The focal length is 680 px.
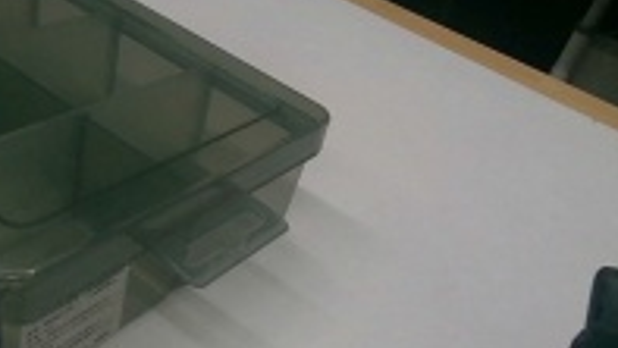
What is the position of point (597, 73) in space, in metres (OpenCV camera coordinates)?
(0.662, -0.226, 1.701)

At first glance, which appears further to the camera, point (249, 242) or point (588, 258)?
point (588, 258)

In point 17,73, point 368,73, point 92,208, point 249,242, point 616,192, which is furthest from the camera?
point 368,73

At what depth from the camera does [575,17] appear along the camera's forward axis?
1.727 m

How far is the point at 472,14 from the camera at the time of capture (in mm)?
1781

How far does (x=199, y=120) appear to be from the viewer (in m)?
0.239

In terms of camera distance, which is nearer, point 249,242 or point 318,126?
point 249,242

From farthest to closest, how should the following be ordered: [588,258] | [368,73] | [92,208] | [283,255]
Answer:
[368,73]
[588,258]
[283,255]
[92,208]

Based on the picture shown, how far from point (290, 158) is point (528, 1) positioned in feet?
5.530

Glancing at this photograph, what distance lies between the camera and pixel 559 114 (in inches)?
16.53

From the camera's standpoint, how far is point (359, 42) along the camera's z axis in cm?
42.6

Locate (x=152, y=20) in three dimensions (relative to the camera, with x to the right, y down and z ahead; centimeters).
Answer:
(-6.1, -5.9, 26.5)

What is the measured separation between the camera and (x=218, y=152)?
20.0cm

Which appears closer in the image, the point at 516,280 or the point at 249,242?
the point at 249,242

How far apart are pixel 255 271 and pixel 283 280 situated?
0.033ft

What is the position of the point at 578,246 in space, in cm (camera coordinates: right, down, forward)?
(11.5, 3.2, 30.6)

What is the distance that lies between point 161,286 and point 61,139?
0.053 metres

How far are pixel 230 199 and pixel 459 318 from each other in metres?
0.099

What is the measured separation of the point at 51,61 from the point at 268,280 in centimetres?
11.5

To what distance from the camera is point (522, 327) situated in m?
0.249

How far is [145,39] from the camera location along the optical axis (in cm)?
26.6

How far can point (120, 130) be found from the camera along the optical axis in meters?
0.215

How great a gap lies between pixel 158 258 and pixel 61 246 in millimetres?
32
